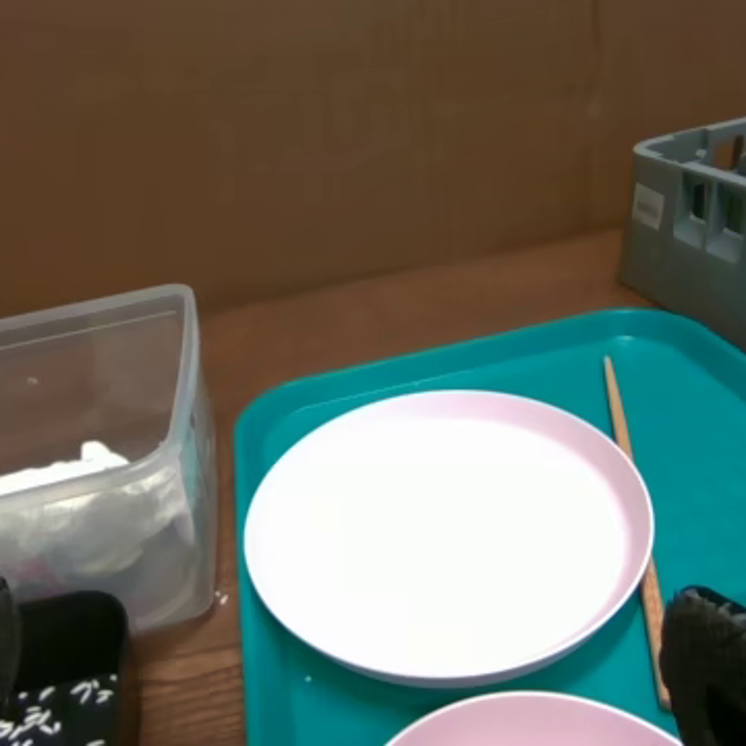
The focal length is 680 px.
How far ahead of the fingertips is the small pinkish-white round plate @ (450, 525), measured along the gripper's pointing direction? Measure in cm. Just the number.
19.2
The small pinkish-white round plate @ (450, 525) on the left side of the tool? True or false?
false
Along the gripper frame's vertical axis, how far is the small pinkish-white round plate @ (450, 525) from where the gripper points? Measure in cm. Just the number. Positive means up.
-13.8
